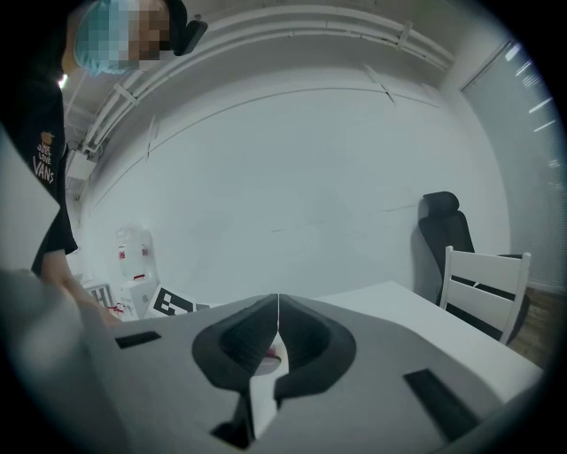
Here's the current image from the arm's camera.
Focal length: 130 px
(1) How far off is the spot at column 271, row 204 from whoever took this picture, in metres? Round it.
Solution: 0.80 metres
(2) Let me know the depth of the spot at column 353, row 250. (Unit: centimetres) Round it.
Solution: 73 centimetres
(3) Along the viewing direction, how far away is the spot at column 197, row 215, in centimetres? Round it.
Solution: 85 centimetres
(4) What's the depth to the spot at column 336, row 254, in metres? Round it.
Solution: 0.75 metres
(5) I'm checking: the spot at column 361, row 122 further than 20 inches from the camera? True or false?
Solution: true
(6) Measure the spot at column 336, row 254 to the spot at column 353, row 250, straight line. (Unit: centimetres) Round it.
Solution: 11 centimetres
